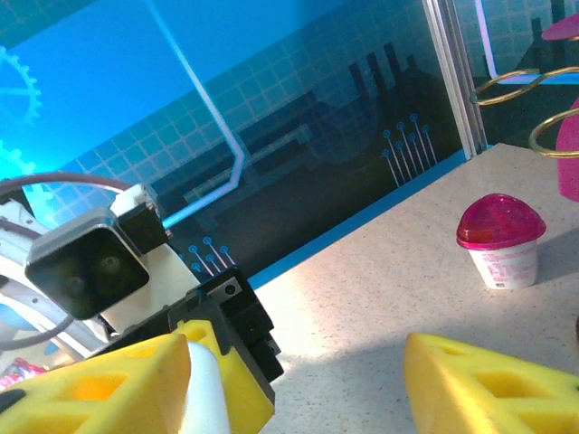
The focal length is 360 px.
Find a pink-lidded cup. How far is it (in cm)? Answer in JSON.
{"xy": [499, 231], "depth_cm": 43.7}
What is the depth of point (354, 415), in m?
0.438
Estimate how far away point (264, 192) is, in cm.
77.8
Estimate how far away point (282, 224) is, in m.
0.817
